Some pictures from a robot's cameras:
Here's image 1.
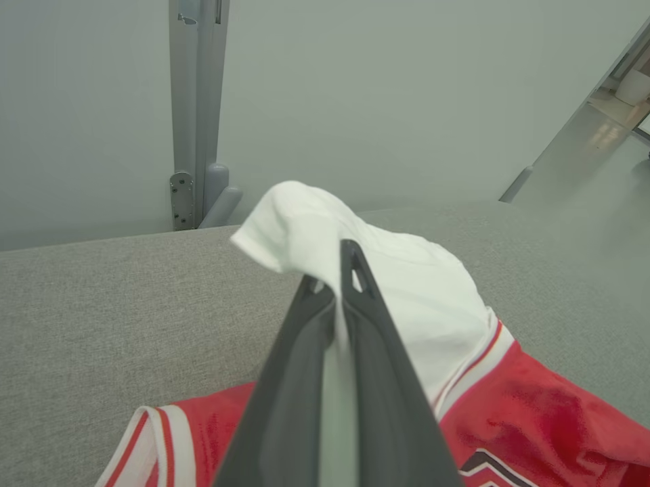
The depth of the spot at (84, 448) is 15.4 centimetres.
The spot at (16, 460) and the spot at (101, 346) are 6.0 centimetres apart.
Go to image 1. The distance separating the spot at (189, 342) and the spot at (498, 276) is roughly 29.9 centimetres.
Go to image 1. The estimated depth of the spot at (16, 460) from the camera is 14.3 centimetres.
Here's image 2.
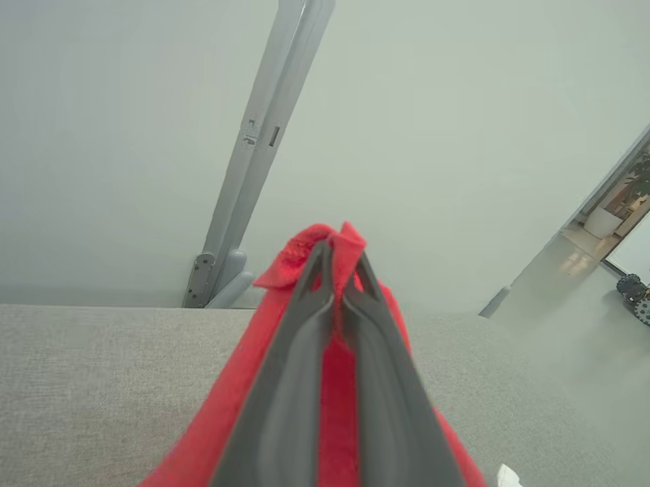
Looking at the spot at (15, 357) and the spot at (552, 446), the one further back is the spot at (552, 446).
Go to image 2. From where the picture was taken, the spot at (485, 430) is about 34.5 centimetres away.
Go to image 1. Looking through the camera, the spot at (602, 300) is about 37.2 centimetres away.
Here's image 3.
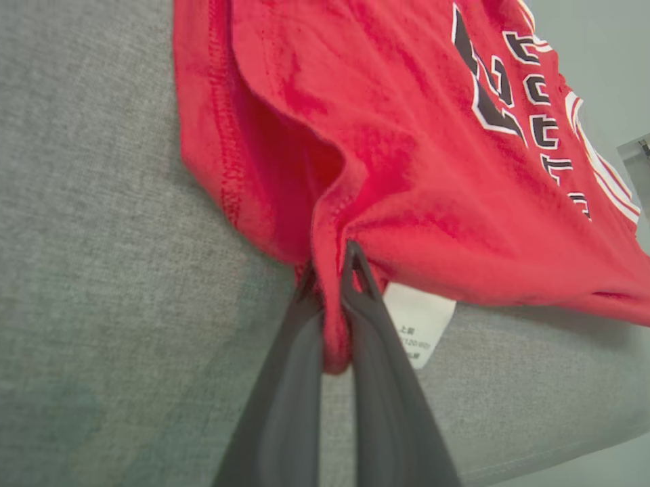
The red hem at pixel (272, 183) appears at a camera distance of 11.0 centimetres.
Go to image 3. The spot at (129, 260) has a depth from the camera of 8.9 centimetres.
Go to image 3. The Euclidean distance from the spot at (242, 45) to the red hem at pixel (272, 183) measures 5.0 centimetres.
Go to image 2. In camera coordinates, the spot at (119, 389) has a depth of 22.6 centimetres.
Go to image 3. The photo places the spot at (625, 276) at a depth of 22.3 centimetres.
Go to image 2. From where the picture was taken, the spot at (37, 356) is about 21.8 centimetres away.
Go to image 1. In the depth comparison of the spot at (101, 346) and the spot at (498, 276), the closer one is the spot at (101, 346).
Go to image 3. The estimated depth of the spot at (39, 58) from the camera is 8.3 centimetres.
